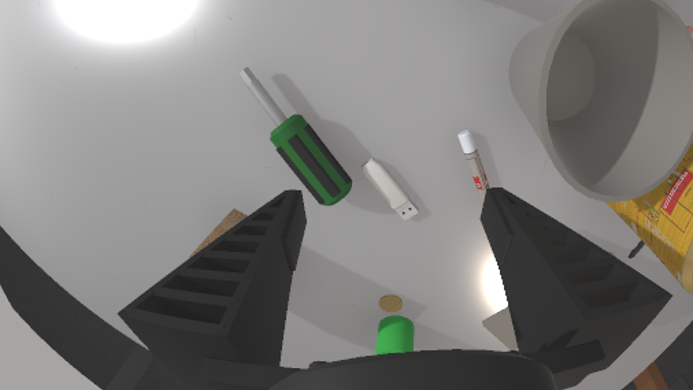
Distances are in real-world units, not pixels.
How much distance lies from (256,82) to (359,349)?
258 millimetres

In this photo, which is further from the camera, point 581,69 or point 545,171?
point 545,171

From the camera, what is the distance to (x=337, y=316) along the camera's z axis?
283 mm

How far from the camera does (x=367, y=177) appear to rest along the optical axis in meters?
0.21

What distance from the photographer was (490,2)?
151mm

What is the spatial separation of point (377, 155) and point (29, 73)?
42.0cm

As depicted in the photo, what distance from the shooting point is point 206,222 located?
263 millimetres

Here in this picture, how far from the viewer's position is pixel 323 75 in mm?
191

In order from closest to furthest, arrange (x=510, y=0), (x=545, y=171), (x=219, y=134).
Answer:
(x=510, y=0)
(x=545, y=171)
(x=219, y=134)

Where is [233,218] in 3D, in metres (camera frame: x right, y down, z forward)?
(-0.087, 0.018, 0.240)

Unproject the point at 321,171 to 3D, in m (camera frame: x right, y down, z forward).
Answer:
(-0.015, -0.014, 0.192)

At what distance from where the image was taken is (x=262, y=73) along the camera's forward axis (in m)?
0.20

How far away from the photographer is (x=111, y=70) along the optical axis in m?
0.22

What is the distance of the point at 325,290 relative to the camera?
27.0cm

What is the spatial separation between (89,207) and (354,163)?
0.32 metres

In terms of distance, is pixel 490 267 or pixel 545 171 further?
pixel 490 267

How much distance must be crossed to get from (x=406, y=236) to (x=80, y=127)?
330 millimetres
